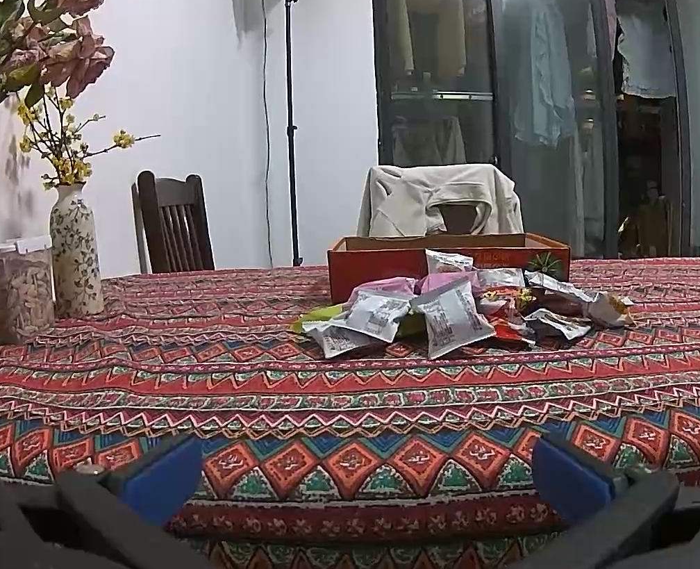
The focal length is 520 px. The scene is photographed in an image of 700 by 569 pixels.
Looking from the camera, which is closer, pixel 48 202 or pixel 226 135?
pixel 48 202

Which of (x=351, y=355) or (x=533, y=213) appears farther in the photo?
(x=533, y=213)

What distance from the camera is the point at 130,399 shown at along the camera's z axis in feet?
1.195

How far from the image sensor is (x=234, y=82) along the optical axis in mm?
1875

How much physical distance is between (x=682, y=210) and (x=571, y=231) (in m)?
0.656

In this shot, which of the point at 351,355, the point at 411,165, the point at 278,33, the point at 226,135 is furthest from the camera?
the point at 411,165

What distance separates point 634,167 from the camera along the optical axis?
2.967 m

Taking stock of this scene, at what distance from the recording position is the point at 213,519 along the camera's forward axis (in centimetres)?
25.2

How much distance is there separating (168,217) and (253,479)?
1.055 m

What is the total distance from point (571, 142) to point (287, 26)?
5.440 ft

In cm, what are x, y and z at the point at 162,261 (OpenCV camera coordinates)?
(-43.1, -5.6, 114.3)

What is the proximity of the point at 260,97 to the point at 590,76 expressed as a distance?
1.810 meters

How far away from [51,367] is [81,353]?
4.6cm

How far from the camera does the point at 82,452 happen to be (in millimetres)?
284

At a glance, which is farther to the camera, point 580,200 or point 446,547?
point 580,200

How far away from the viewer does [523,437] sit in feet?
0.935

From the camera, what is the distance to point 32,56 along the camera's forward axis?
0.424 metres

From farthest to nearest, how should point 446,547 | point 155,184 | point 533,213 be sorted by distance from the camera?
point 533,213 > point 155,184 > point 446,547

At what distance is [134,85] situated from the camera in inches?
42.88

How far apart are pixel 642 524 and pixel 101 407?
1.223 feet

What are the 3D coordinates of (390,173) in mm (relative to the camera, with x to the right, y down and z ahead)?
(128, -354, 1626)

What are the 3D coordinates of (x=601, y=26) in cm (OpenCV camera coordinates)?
(125.7, -133.1, 218.4)

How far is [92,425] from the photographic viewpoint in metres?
0.323
